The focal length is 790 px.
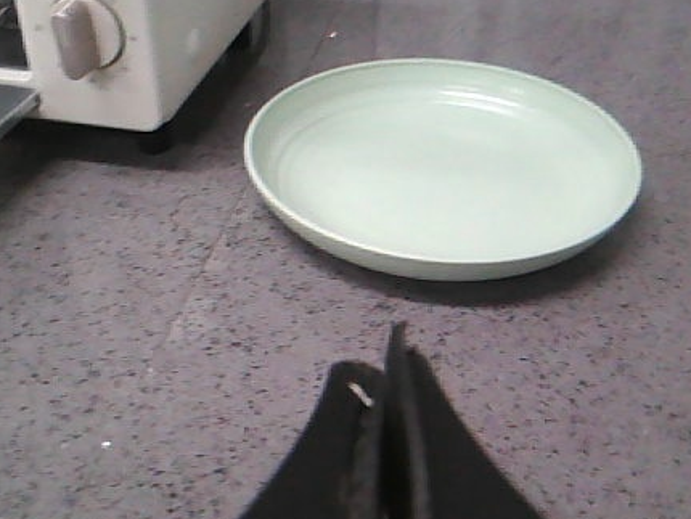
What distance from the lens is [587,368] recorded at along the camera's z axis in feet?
1.03

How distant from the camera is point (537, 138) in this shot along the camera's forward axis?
1.431 ft

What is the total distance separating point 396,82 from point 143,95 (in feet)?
0.52

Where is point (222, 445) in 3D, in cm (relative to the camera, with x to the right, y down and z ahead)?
(-4.2, 6.4, 28.2)

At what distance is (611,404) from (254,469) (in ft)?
0.44

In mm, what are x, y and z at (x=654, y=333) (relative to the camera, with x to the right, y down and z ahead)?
(128, 30, 329)

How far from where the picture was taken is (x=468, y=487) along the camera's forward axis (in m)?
0.08

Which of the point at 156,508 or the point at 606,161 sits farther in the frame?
the point at 606,161

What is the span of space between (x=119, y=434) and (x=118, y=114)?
0.18 m

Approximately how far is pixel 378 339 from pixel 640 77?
31.4cm

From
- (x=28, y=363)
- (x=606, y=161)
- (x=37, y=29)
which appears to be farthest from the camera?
(x=606, y=161)

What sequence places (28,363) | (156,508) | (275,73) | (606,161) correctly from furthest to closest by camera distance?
(275,73) → (606,161) → (28,363) → (156,508)

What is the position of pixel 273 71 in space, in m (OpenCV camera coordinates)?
(-0.048, -0.125, 0.521)

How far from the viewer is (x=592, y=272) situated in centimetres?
36.0

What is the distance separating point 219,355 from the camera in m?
0.32

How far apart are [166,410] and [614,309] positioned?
0.620 ft

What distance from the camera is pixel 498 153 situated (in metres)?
0.43

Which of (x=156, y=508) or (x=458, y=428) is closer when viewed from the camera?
(x=458, y=428)

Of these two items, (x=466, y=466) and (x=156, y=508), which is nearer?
(x=466, y=466)

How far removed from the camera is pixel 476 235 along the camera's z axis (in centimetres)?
37.2

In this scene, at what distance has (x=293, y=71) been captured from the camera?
52.2 cm

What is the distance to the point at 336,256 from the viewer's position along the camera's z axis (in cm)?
36.5

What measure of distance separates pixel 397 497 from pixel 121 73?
33.1 centimetres
